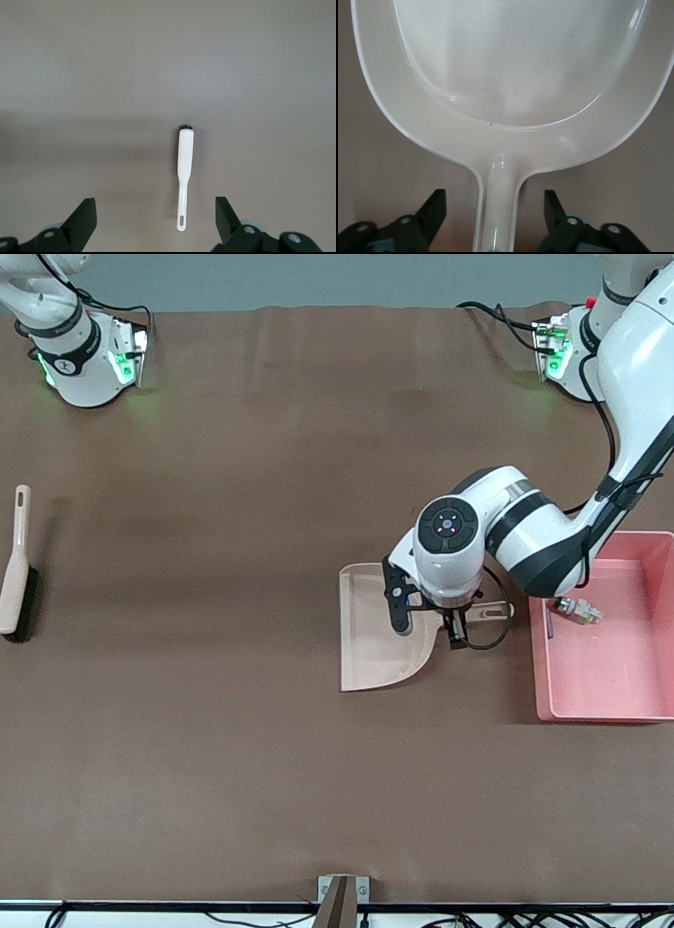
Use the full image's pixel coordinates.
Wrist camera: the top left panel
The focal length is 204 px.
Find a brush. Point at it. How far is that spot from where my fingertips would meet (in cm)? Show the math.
Where the fingertips would meet: at (155, 200), depth ≈ 16.4 cm
Brush: at (185, 157), depth ≈ 54.8 cm
Ahead = object depth − fingertip depth = 54.8 − 16.4 = 38.4 cm
Right of the fingertips ≈ 5.5 cm
Down from the fingertips ≈ 2.2 cm
Total distance = √(ahead² + right² + down²) = √(38.4² + 5.5² + 2.2²) = 38.9 cm
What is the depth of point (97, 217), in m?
0.626
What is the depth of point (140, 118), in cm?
58.3
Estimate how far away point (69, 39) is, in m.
0.553
